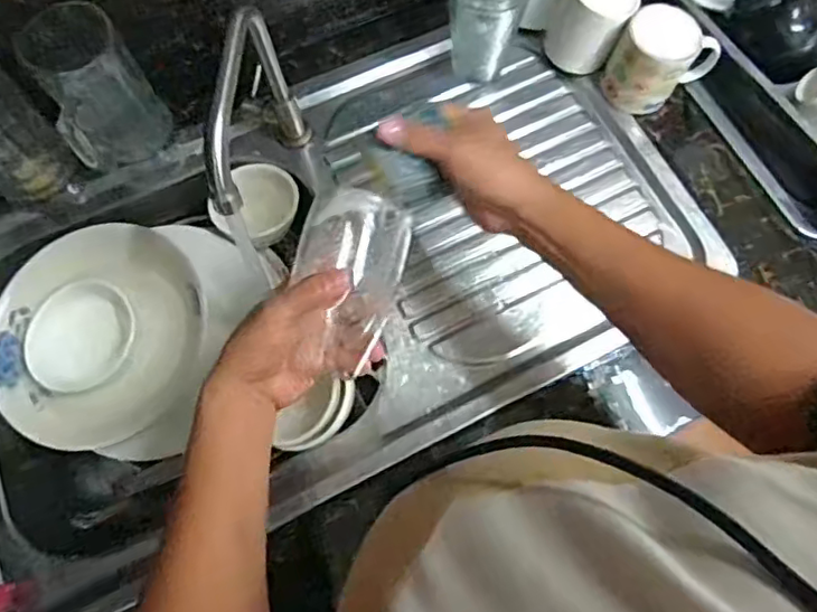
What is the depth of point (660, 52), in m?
0.702
